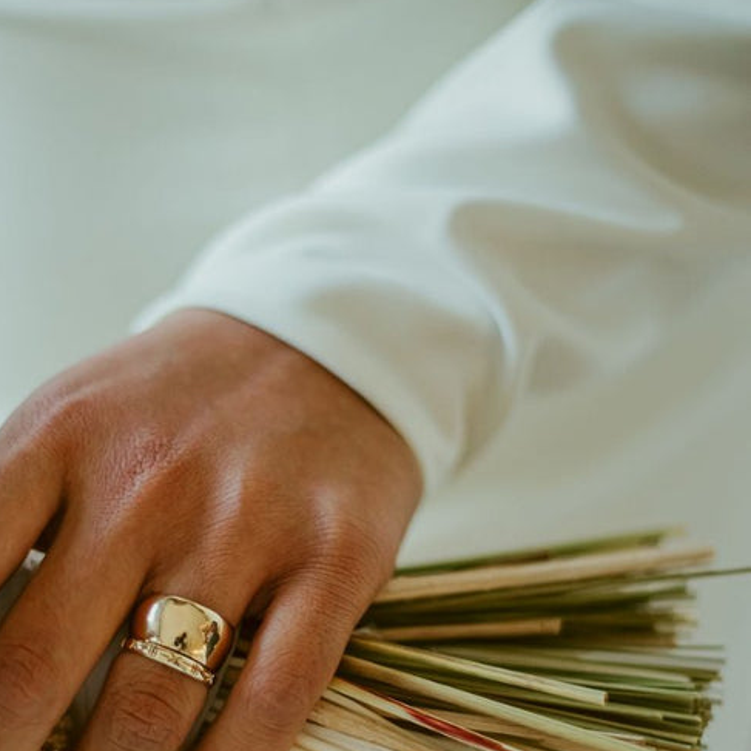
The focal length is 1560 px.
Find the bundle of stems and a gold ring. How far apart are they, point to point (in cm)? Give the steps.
Bundle of stems: pixel (523, 734), depth ≈ 34.7 cm
Gold ring: pixel (181, 636), depth ≈ 31.6 cm
Difference in the image plane ≈ 7.8 cm
Depth difference = 34.7 - 31.6 = 3.1 cm
Straight-line distance = sqrt(difference in the image plane^2 + depth difference^2) = sqrt(7.8^2 + 3.1^2) = 8.4 cm
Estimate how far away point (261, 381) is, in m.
0.353
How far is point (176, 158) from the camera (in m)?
0.478
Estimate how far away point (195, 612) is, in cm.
31.7
